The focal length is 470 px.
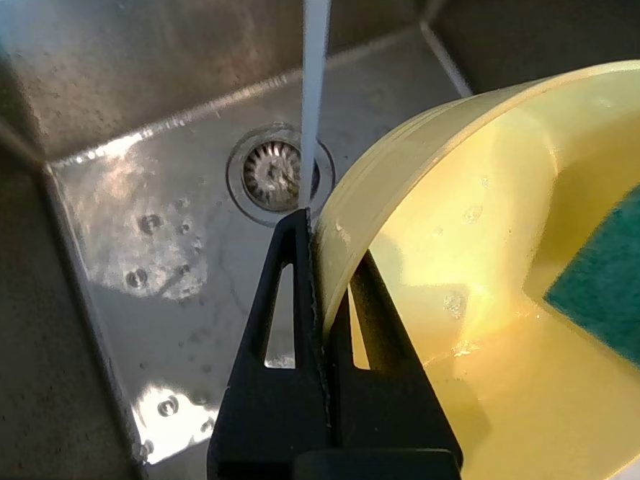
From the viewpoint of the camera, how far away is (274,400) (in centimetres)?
7.9

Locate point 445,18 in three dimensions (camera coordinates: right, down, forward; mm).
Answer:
(128, -230, 507)

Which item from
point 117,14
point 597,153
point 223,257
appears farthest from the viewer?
point 223,257

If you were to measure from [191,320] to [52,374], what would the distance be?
5.68 inches

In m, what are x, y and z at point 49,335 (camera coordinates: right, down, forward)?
(-0.209, 0.074, 0.338)

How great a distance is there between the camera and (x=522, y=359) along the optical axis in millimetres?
165

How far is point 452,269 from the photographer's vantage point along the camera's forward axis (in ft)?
0.56

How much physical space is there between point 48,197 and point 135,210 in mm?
90

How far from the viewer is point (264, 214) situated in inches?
18.87

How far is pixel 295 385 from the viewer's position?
0.268ft

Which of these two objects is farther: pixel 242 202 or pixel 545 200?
pixel 242 202

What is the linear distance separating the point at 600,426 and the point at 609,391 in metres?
0.01

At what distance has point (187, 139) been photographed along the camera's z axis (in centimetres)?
49.1

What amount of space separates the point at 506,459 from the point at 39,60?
40.5cm

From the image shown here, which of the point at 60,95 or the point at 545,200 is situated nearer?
the point at 545,200

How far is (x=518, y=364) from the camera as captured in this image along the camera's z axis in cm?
16.5

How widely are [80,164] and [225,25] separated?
0.21 meters

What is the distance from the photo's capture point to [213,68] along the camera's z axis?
0.46 meters

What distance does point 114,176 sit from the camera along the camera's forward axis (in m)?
0.47

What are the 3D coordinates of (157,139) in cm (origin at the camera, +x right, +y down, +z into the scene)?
(-17.4, -10.8, 48.7)

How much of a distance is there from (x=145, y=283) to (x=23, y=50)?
0.23 m

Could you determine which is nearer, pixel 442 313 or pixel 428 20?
pixel 442 313

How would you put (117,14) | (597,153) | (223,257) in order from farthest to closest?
(223,257) > (117,14) > (597,153)
